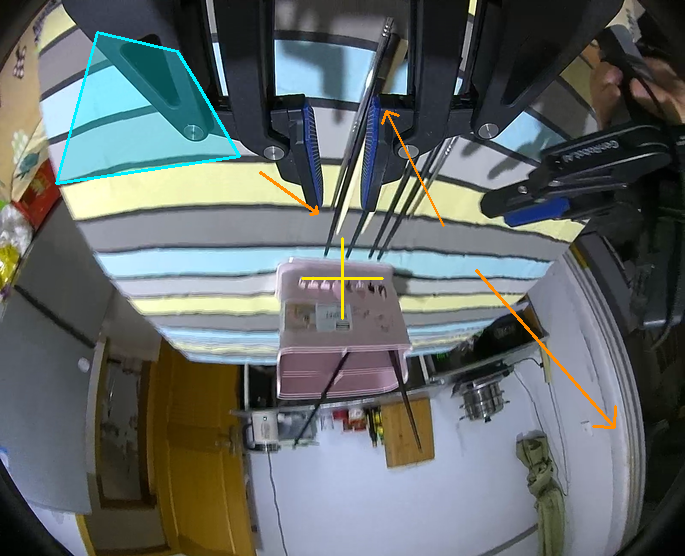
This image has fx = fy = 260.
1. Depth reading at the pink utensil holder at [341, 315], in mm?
273
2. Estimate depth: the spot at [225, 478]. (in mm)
1089
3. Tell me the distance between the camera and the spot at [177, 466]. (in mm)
1125
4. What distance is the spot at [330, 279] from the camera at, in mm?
300
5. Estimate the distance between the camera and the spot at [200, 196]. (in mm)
207
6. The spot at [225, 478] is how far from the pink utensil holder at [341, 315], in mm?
1629
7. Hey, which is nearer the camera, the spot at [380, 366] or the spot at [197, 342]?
spot at [380, 366]
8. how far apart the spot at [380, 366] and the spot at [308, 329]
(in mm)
104
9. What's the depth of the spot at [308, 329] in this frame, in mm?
253
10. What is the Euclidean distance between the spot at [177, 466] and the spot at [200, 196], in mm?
1955
